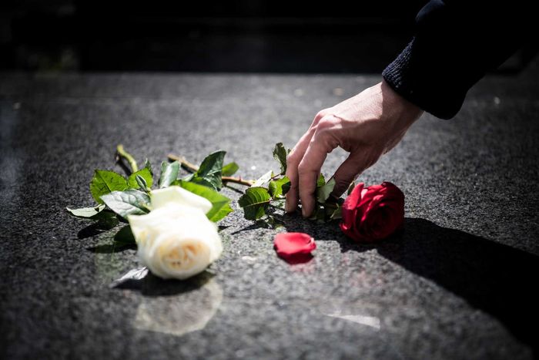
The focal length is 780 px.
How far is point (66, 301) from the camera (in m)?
0.57
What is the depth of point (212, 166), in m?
0.66
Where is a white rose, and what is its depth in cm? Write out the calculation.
Location: (176, 234)
Endpoints: (160, 190), (191, 275)
Size in the image = sqrt((191 - 160)^2 + (275 - 190)^2) = 90 px
Real size ≈ 6.5 cm
Distance from the camera = focal length * real size / size in the image = 780 * 6.5 / 90 = 56.3 cm
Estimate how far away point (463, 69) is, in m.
0.61
